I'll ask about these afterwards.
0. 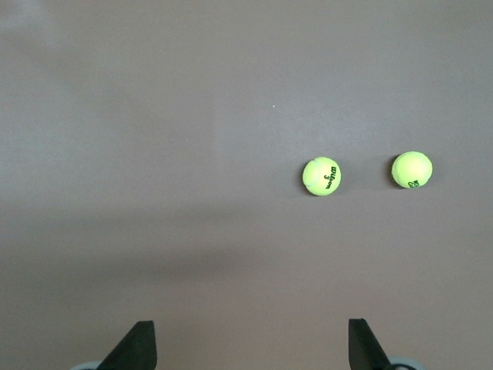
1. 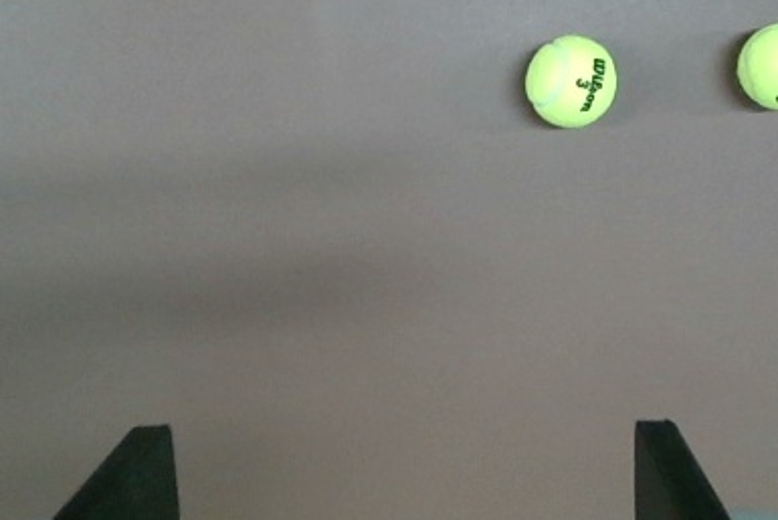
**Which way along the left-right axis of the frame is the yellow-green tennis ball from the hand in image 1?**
right

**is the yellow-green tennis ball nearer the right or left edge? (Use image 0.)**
right

